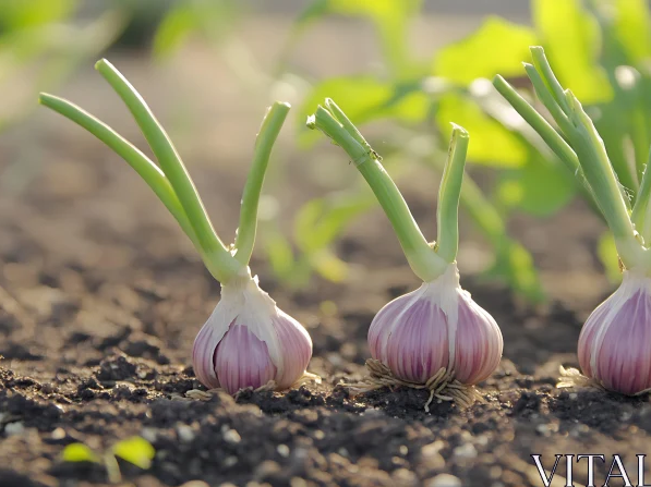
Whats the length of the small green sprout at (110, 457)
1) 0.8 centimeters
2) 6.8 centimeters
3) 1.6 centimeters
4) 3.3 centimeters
4
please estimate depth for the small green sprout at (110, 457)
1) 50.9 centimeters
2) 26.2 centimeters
1
